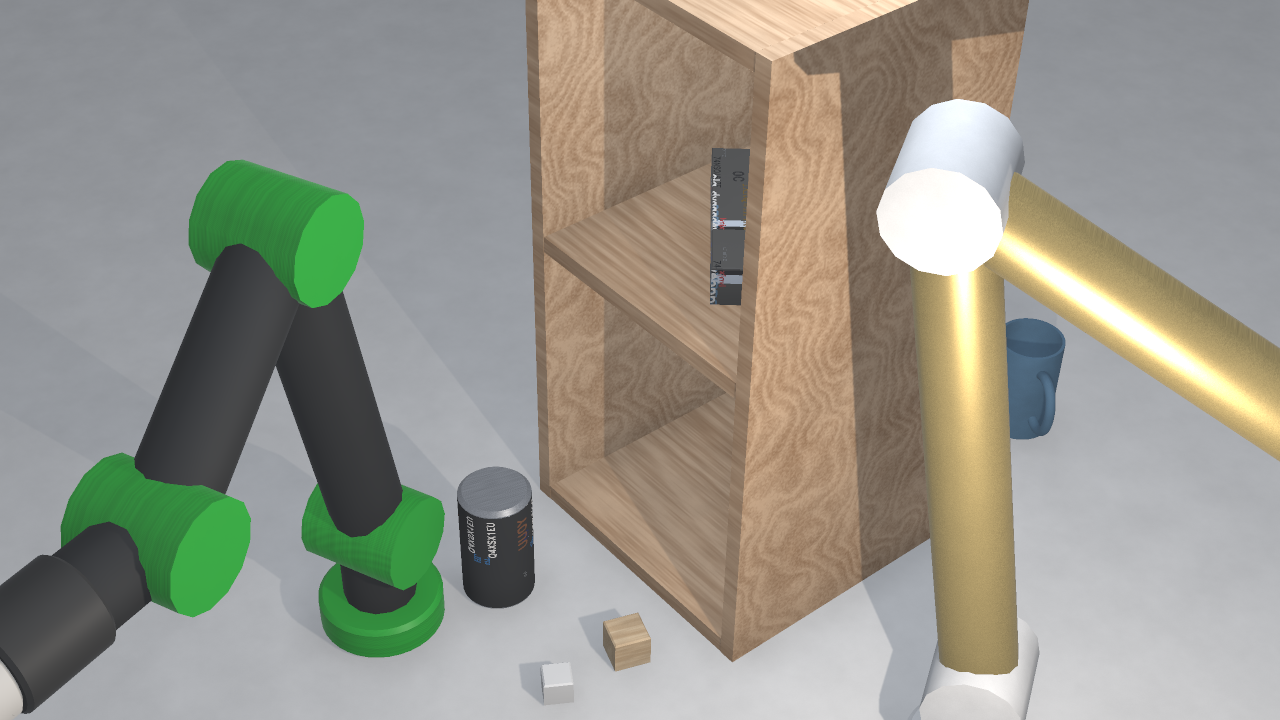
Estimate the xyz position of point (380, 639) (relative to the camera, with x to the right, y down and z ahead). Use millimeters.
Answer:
(-227, 244, 1593)

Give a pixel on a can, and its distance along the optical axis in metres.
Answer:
(496,537), 1.597 metres

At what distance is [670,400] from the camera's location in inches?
71.65

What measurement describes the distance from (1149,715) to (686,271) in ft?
1.817

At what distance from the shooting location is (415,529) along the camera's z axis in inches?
61.15

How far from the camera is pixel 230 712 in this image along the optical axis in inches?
61.52

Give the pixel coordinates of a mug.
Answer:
(1032, 375)

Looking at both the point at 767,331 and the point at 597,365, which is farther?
the point at 597,365

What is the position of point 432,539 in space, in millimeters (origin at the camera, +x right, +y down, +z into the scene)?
(-181, 157, 1589)

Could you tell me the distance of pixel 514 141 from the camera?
7.459ft

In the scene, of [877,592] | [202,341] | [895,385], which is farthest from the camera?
[877,592]

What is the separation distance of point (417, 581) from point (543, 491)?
0.225 m

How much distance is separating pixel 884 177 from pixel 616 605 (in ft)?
1.649

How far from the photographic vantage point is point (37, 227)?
2117 millimetres

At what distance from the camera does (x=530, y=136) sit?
1.527 m

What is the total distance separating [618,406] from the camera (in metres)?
1.770

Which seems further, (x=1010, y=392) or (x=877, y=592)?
(x=1010, y=392)

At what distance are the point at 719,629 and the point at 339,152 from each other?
2.997 feet

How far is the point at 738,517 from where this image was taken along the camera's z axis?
1505 mm
